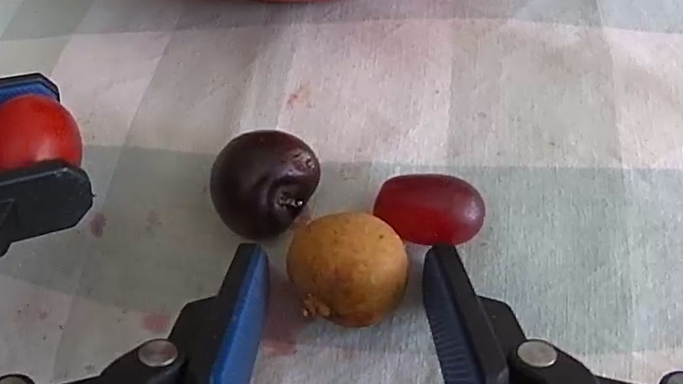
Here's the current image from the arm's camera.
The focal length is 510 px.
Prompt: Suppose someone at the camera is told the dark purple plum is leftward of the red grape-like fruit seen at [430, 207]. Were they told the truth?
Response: yes

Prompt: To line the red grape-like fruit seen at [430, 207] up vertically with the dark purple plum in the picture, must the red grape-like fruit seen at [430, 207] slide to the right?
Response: no

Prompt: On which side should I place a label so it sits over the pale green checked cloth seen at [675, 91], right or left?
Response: right

